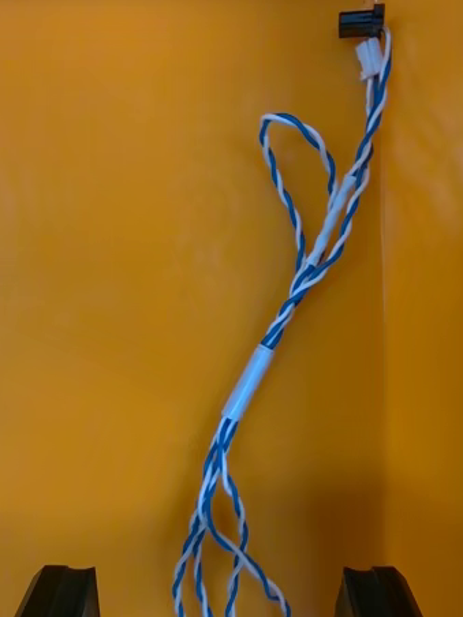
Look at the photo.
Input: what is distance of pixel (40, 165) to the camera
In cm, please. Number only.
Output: 12.9
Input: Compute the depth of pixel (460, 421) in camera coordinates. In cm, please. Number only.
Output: 11.8
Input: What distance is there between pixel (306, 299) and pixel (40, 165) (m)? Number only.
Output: 0.073
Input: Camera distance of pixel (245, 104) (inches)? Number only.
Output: 5.3
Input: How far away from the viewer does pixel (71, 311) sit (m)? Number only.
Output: 0.133
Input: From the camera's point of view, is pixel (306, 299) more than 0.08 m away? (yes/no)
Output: Yes
